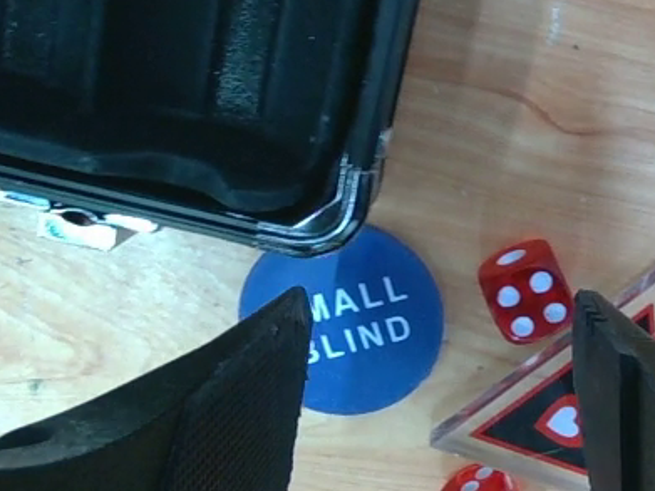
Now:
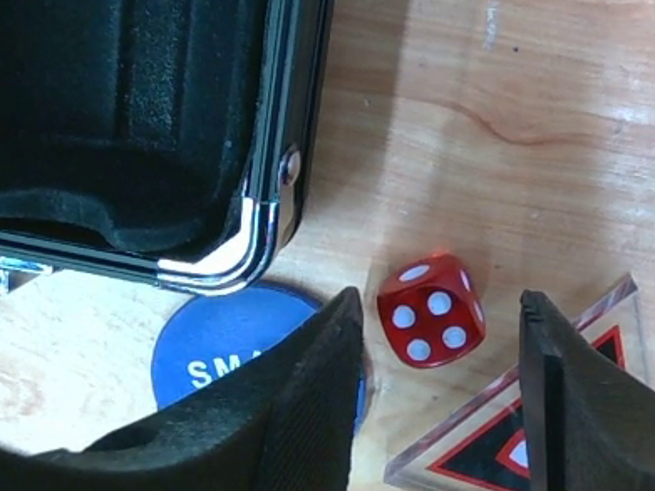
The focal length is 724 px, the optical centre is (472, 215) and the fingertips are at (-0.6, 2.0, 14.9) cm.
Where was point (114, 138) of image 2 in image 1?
[203, 111]
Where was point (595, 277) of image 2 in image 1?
[634, 257]
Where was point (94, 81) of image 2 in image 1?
[190, 58]
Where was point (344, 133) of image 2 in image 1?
[411, 116]
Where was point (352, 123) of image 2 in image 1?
[420, 107]
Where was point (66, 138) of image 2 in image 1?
[161, 109]
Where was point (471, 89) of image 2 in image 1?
[533, 82]
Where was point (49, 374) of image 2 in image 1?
[112, 336]
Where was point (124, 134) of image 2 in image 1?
[212, 109]
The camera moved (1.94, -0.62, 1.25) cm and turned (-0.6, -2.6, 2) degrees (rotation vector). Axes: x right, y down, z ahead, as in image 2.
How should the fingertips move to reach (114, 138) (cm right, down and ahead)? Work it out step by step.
Match in image 1: (203, 111)
Lens distortion: small
Corrected for the turn = (203, 111) rotated by (0.6, 2.6, -2) degrees = (236, 114)
Parallax in x = 236 − 114 = 122 px
Pixels from centre = 236 − 472 = -236 px
Depth = (focal length × move right − pixels from centre × move ahead) ÷ parallax = (724 × 1.94 − (-236) × 1.25) ÷ 122 = (1404.56 − (-295)) ÷ 122 = 1699.56 ÷ 122 = 13.9 cm
Right of the camera = (x − centre x) × depth ÷ focal length = (114 − 472) × 13.9 ÷ 724 = -6.9 cm
Down from the camera = (y − centre y) × depth ÷ focal length = (138 − 215) × 13.9 ÷ 724 = -1.5 cm
From the fingertips = (right, down, depth) − fingertips = (-6.9, -1.5, 13.9) − (-0.6, 2.0, 14.9) = (-6.3, -3.5, -1.0) cm
Is that point where the fingertips would close? no
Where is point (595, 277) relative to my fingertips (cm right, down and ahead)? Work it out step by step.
Match in image 1: (634, 257)
Lens distortion: small
Corrected for the turn = (634, 257) rotated by (0.6, 2.6, -2) degrees = (670, 244)
Parallax in x = 670 − 595 = 75 px
Pixels from centre = 670 − 472 = 198 px
Depth = (focal length × move right − pixels from centre × move ahead) ÷ parallax = (724 × 1.94 − 198 × 1.25) ÷ 75 = (1404.56 − 247.5) ÷ 75 = 1157.06 ÷ 75 = 15.4 cm
Right of the camera = (x − centre x) × depth ÷ focal length = (595 − 472) × 15.4 ÷ 724 = 2.6 cm
Down from the camera = (y − centre y) × depth ÷ focal length = (277 − 215) × 15.4 ÷ 724 = 1.3 cm
From the fingertips = (right, down, depth) − fingertips = (2.6, 1.3, 15.4) − (-0.6, 2.0, 14.9) = (3.2, -0.7, 0.5) cm
Is that point where the fingertips would close? maybe
